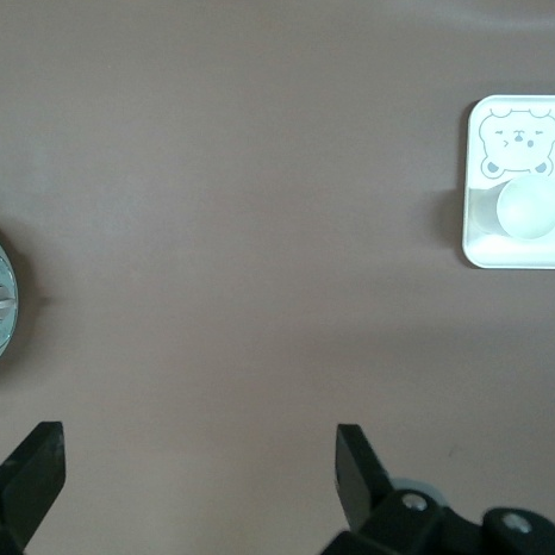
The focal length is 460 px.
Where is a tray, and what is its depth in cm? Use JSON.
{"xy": [510, 251], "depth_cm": 60.1}
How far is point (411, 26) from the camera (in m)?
0.587
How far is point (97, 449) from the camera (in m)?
0.643
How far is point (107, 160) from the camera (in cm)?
61.0
